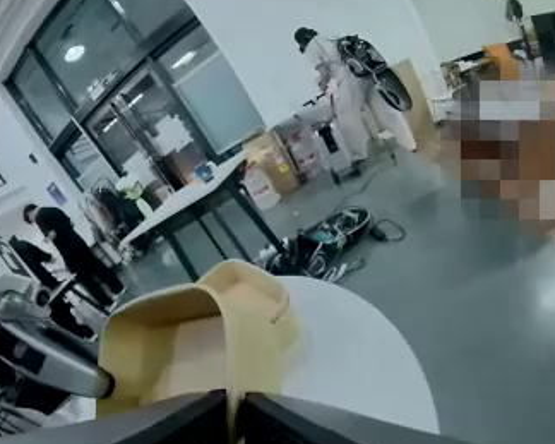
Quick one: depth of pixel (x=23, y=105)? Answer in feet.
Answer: Approx. 10.8 feet
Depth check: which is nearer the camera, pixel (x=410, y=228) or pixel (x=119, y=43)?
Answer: Pixel (x=410, y=228)
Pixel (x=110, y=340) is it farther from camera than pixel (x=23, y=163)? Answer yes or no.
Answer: No
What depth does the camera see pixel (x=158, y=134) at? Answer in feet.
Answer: Approx. 12.0 feet
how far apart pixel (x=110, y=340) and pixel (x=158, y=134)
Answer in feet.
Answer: Approx. 13.5 feet
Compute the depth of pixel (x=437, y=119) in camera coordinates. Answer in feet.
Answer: Approx. 9.9 feet
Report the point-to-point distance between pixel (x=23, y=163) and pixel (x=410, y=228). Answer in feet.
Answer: Approx. 19.0 feet
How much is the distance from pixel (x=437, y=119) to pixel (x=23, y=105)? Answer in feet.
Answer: Approx. 21.1 feet
